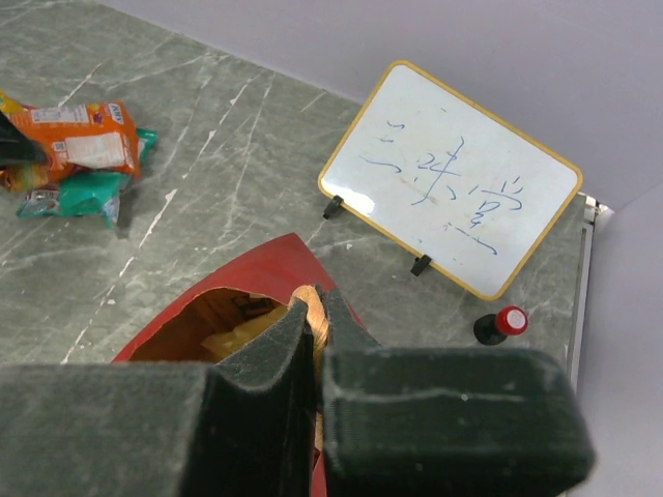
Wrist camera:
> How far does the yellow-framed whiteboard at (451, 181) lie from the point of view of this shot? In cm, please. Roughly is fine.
55 cm
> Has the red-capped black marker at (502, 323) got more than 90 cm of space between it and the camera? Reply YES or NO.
NO
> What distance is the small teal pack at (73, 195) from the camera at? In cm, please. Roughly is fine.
51 cm
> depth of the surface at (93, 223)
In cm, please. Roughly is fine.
54 cm
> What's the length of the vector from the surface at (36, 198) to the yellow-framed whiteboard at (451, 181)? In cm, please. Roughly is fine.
54 cm
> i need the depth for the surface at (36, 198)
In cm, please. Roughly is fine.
51 cm
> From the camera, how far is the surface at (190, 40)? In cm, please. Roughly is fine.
69 cm
